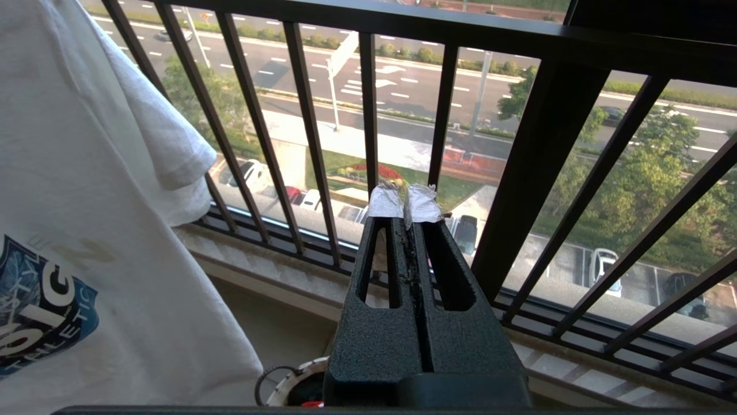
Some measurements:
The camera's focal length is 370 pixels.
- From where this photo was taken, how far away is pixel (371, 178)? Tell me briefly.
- It's about 0.761 metres away.
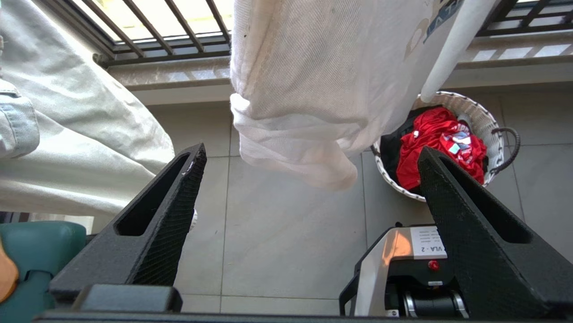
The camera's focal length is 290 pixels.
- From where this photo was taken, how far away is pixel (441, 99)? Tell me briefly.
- It's about 1.091 metres away.
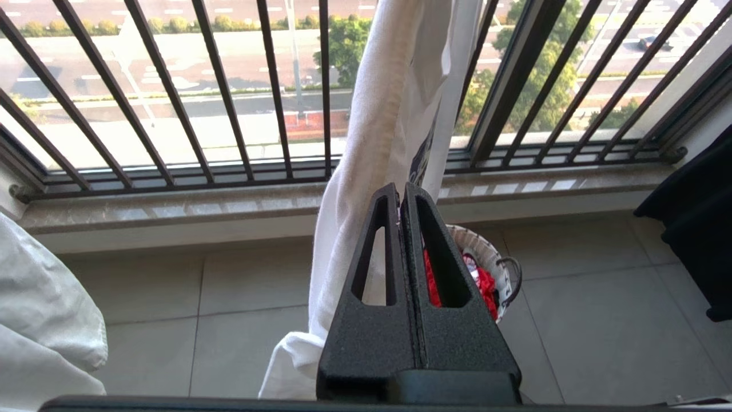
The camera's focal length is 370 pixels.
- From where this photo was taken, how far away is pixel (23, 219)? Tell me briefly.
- It's about 1.306 metres away.
